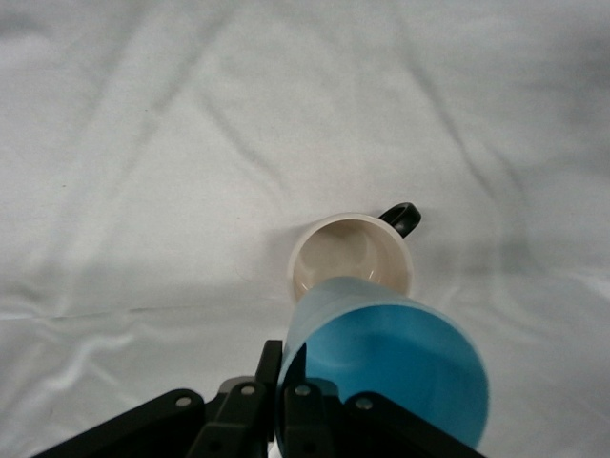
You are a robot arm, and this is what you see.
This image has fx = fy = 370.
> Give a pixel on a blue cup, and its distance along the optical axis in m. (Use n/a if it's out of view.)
[391, 366], 0.197 m
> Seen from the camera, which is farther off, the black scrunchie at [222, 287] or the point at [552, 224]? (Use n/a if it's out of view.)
n/a
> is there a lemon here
no
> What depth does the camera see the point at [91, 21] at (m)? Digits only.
0.333
